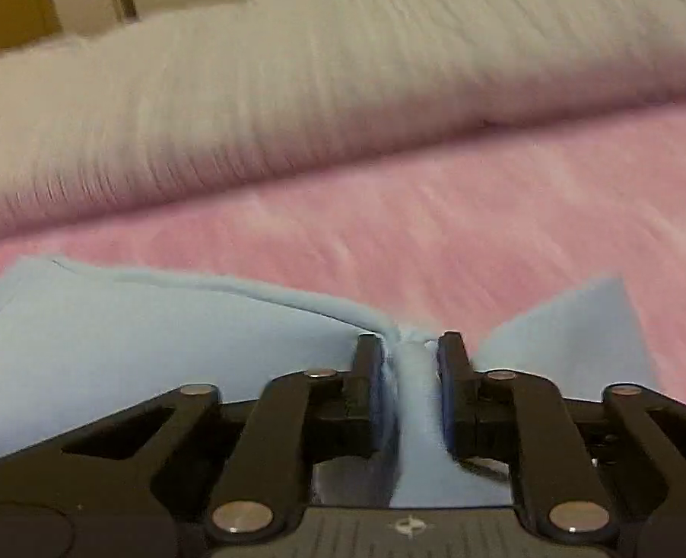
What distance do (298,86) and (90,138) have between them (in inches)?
11.00

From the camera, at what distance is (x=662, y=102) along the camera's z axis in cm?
59.7

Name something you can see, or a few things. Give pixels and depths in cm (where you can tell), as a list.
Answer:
- grey duvet [342, 71]: 62.1 cm
- sweater [76, 361]

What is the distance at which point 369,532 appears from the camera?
0.059m

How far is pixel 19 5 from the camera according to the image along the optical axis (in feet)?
5.517

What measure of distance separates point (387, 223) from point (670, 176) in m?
0.290

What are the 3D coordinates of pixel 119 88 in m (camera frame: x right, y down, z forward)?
(-0.311, -0.247, 0.697)

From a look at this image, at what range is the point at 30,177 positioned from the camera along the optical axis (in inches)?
25.92

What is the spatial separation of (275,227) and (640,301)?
355 millimetres

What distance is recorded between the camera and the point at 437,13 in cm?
63.1

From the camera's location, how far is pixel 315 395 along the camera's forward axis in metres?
0.097

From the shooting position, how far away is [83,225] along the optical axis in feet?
2.184

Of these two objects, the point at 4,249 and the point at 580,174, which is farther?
the point at 4,249

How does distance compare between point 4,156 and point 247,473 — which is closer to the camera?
point 247,473

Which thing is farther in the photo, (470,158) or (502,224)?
(470,158)

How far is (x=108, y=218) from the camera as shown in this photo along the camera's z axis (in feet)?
2.173

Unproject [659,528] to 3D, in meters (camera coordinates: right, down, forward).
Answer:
(0.034, 0.029, 0.052)

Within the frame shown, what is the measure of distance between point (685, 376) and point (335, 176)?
0.418 meters
